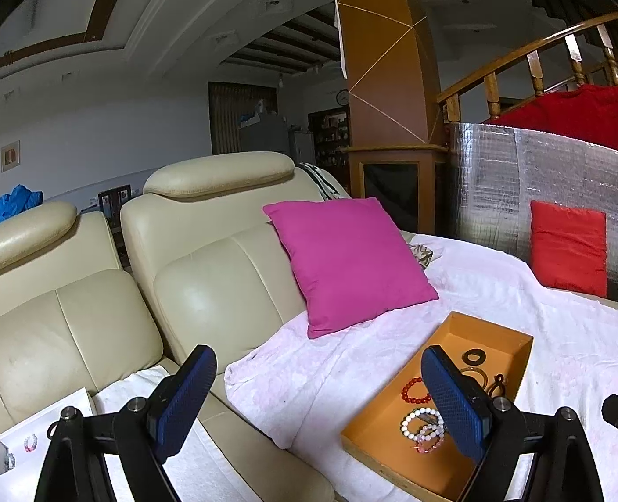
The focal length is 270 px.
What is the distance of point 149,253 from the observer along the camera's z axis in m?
0.615

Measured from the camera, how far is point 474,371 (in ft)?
1.313

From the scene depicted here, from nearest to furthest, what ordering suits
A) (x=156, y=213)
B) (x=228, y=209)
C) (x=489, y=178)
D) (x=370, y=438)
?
(x=370, y=438) < (x=156, y=213) < (x=228, y=209) < (x=489, y=178)

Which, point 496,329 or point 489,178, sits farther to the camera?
point 489,178

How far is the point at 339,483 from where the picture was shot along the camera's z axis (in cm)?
31.1

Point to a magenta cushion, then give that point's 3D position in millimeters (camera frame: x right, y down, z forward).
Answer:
(347, 261), at (95, 26, 654)

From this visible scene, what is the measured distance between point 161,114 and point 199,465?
14.642ft

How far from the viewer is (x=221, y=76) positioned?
3829mm

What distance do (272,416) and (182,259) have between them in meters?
0.422

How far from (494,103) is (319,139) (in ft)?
14.295

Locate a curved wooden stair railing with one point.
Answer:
(549, 55)

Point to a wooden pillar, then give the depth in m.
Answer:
[386,60], 0.954 m

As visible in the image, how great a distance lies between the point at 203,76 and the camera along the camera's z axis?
11.927 feet

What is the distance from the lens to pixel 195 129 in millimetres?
3808

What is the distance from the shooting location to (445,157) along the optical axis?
1112 mm

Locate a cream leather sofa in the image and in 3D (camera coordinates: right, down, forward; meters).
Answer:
[97, 305], at (-0.532, 0.122, 0.511)

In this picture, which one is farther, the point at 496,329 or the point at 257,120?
the point at 257,120

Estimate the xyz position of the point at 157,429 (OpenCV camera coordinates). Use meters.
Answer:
(-0.048, 0.054, 0.061)

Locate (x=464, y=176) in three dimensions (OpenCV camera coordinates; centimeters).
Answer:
(72.9, -36.7, 109.2)

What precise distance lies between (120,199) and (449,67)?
5.286 meters

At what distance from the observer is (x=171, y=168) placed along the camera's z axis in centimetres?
68.2
